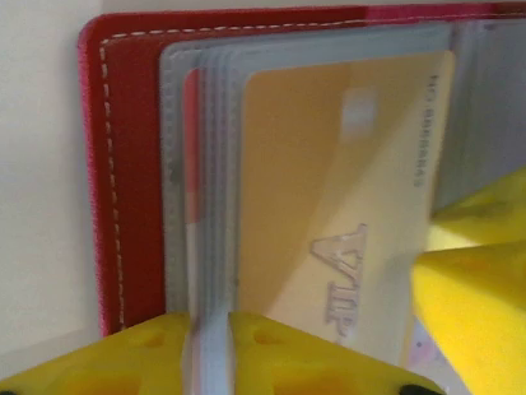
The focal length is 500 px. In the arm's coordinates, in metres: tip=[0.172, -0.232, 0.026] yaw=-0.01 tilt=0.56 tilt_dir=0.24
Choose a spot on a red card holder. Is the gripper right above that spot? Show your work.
Red card holder: pixel (121, 46)
Going straight down, the gripper lands at: (207, 336)
Gap right in the picture ≈ -0.013 m
Gap up in the picture ≈ 0.054 m
Picture right, in the arm's axes = (cos(yaw), sin(yaw)) = (cos(-0.01), sin(-0.01)) = (1.000, -0.010)
Picture up, in the arm's axes = (-sin(yaw), cos(yaw)) = (0.010, 1.000)
Move = gap right × picture right + gap up × picture up = -0.013 × (1.000, -0.010) + 0.054 × (0.010, 1.000) = (-0.012, 0.054) m
Goal = tip + move = (0.172, -0.232) + (-0.012, 0.054) = (0.160, -0.178) m
Distance to move = √((-0.012)² + 0.054²) = 0.055 m
Lined up (within 0.02 m)? 0.055 ≥ 0.02, so no
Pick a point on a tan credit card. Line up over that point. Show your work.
Tan credit card: pixel (343, 138)
Going straight down, the gripper lands at: (207, 336)
Gap right in the picture ≈ 0.028 m
Gap up in the picture ≈ 0.034 m
Picture right, in the arm's axes = (cos(yaw), sin(yaw)) = (cos(-0.01), sin(-0.01)) = (1.000, -0.010)
Picture up, in the arm's axes = (-sin(yaw), cos(yaw)) = (0.010, 1.000)
Move = gap right × picture right + gap up × picture up = 0.028 × (1.000, -0.010) + 0.034 × (0.010, 1.000) = (0.028, 0.034) m
Goal = tip + move = (0.172, -0.232) + (0.028, 0.034) = (0.200, -0.198) m
Distance to move = √(0.028² + 0.034²) = 0.044 m
Lined up to begin with (within 0.02 m)? 0.044 ≥ 0.02, so no
